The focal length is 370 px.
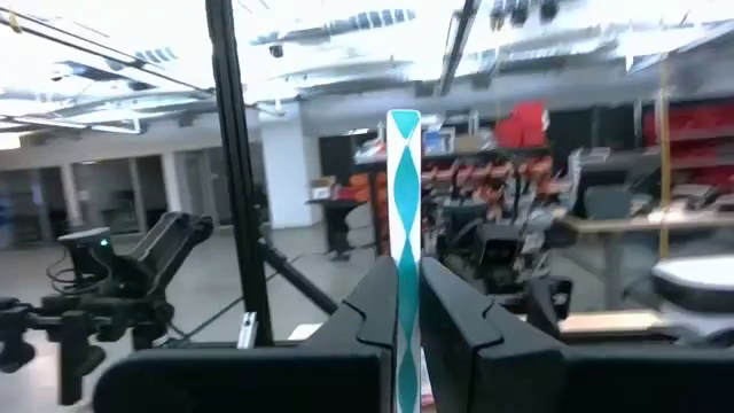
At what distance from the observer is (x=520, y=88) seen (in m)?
3.980

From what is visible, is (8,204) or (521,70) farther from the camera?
(8,204)

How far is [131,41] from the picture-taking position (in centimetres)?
380.8

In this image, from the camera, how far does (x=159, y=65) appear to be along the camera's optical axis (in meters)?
4.194

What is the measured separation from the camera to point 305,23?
11.613 feet

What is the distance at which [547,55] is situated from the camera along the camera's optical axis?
12.435ft

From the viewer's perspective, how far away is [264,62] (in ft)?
13.108

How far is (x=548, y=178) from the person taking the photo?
205.3 centimetres

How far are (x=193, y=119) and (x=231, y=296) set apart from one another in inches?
97.96

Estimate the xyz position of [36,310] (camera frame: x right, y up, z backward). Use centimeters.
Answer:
(-49.2, -14.8, -54.6)

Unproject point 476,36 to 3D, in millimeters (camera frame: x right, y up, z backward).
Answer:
(1096, 1772, -3782)

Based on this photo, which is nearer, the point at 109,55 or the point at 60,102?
the point at 109,55

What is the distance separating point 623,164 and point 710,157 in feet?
7.865

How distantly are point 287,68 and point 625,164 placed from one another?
11.099 ft

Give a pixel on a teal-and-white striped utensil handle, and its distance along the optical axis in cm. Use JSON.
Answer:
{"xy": [403, 264], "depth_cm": 9.8}

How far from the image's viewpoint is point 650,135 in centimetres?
363.5

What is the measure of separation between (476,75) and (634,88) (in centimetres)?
160.4
